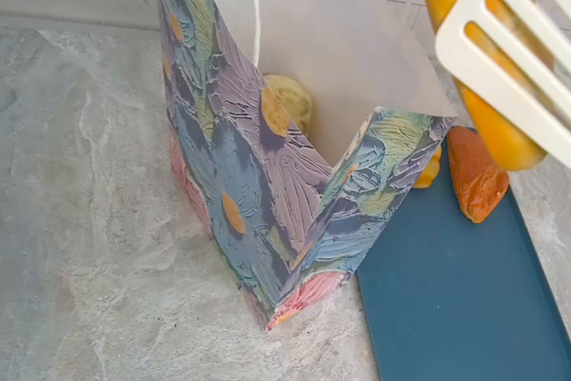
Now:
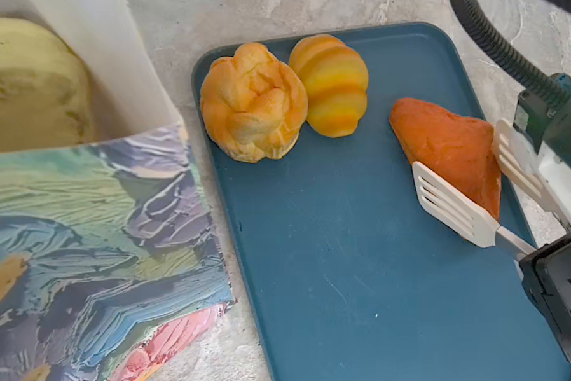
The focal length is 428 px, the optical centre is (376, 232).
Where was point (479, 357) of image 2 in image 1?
[507, 351]
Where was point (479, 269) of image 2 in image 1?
[507, 292]
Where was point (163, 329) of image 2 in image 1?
[324, 270]
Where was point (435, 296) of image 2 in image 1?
[478, 303]
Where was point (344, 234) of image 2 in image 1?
[419, 250]
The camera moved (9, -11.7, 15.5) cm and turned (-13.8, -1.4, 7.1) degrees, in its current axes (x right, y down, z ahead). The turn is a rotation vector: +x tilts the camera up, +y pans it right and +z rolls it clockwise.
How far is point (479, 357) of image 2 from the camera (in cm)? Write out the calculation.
In image 1: (507, 351)
Lens distortion: small, but non-square pixels can throw off triangulation
Depth by eye ≈ 38.2 cm
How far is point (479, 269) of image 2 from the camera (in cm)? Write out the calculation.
In image 1: (507, 292)
Lens distortion: small
With the camera's turn undone = (507, 292) rotated by (13.8, 1.4, -7.1) degrees = (519, 171)
Parallax in y = 171 - 269 = -98 px
Pixels from centre = 171 - 232 = -61 px
Depth = (focal length × move down - pixels from centre × move ahead) / parallax = (428 × (-11.7) - (-61) × 15.5) / (-98) = (-5007.6 - (-945.5)) / (-98) = -4062.1 / (-98) = 41.4 cm
